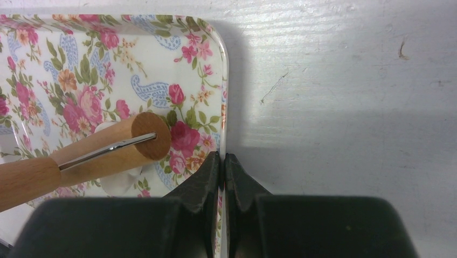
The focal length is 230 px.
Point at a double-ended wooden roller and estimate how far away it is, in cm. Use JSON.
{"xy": [32, 177], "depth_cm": 13.0}
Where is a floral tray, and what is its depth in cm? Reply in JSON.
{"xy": [97, 68], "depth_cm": 16.5}
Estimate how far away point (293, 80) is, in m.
0.12
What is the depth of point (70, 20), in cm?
15.3
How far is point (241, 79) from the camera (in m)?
0.13
